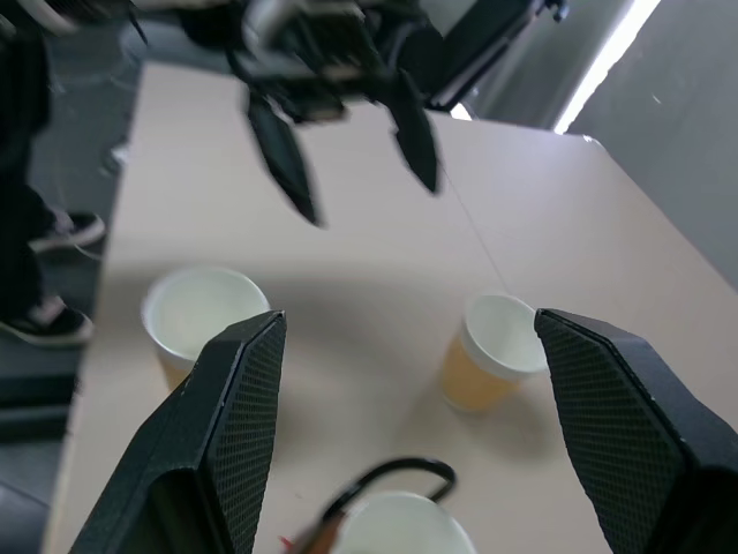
[request] By what amount is the spot at pixel (x=619, y=176) deeper than the seated cup at (x=397, y=525)?
[reply] 570 millimeters
[request] Estimate the distance from the camera to the spot at pixel (x=563, y=399).
[reply] 91 millimeters
[request] Does the camera see the spot at pixel (x=484, y=297) from a shorter distance than the spot at pixel (x=308, y=207)?
[reply] no
[request] Give an estimate of the distance between the seated cup at (x=397, y=525) and the spot at pixel (x=308, y=207).
[reply] 159 millimeters
